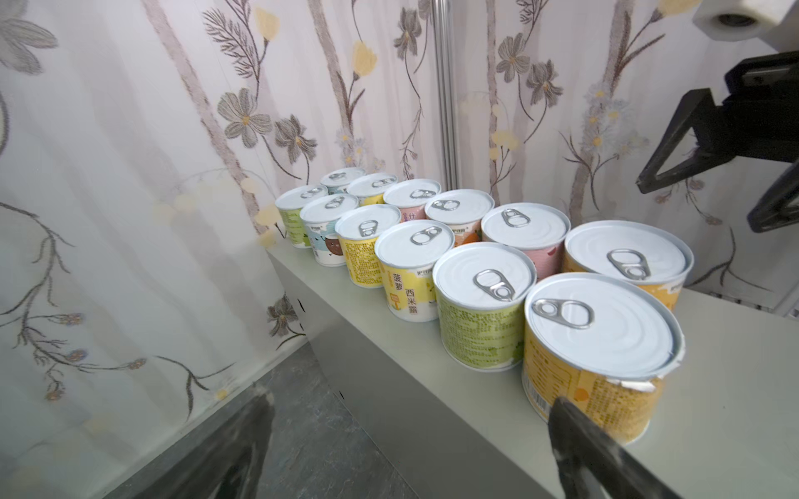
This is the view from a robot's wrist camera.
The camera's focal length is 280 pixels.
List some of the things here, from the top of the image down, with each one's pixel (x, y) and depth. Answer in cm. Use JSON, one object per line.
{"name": "yellow can", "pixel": [369, 189], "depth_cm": 38.5}
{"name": "pink can", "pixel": [411, 196], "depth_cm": 34.5}
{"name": "green can", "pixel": [289, 205], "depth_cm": 38.4}
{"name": "white blue can", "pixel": [319, 218], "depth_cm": 33.3}
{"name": "yellow can", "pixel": [358, 230], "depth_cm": 29.6}
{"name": "pink can", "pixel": [540, 231], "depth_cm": 24.0}
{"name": "yellow can", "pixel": [407, 253], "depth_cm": 24.6}
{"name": "yellow can", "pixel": [652, 259], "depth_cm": 19.1}
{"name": "green can", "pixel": [482, 288], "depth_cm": 19.3}
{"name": "yellow can", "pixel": [605, 344], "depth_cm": 14.4}

